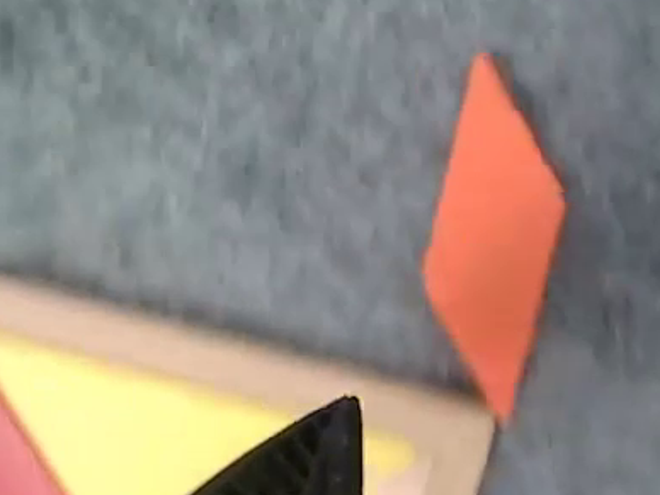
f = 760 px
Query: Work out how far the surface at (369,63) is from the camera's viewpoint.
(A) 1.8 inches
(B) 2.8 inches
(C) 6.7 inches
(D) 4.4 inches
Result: (C) 6.7 inches
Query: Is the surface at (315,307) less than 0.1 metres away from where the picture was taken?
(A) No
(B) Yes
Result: (A) No
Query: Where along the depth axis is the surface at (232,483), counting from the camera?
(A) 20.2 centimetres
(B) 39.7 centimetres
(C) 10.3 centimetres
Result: (C) 10.3 centimetres
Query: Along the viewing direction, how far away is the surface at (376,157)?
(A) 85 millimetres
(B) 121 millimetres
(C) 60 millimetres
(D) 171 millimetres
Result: (D) 171 millimetres
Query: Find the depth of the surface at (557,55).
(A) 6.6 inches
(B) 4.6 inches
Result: (A) 6.6 inches
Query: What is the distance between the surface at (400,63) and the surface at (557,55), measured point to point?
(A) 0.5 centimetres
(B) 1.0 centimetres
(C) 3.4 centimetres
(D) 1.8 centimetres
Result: (C) 3.4 centimetres
